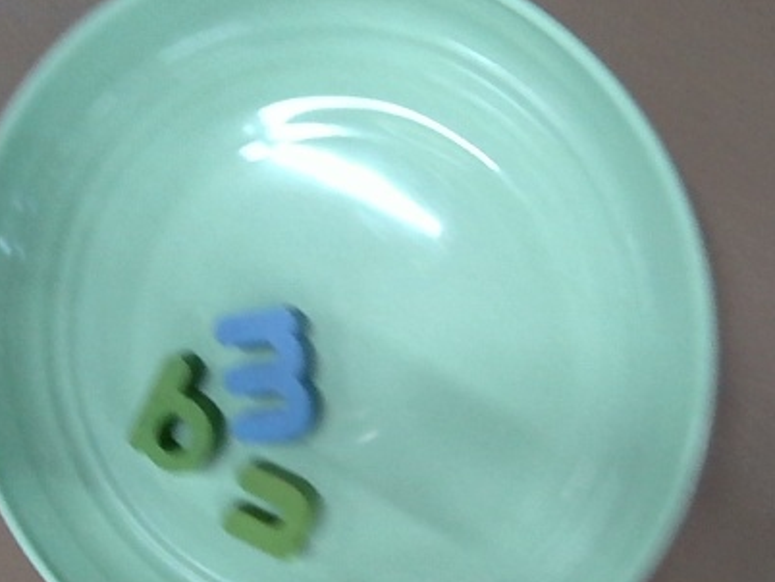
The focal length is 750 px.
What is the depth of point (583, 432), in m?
0.196
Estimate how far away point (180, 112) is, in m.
0.200
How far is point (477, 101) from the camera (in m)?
0.186
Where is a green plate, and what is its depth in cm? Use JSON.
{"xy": [563, 309], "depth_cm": 19.4}
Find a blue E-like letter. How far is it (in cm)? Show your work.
Location: (270, 378)
Edge pixels: (259, 311), (279, 442)
Span in the image = √((279 - 259)² + (442 - 311)²) = 133 px
Actual span ≈ 3.7 cm
Depth = focal length · actual span / span in the image = 750 · 3.7 / 133 = 20.9 cm
